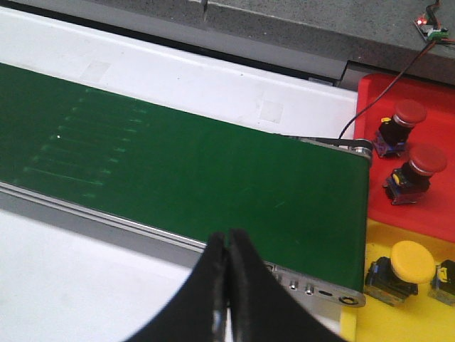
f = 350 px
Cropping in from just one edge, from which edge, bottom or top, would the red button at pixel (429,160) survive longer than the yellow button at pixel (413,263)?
Bottom.
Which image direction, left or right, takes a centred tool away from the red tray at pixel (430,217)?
Left.
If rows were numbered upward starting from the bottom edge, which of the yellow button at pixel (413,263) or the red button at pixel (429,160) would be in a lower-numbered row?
The yellow button.
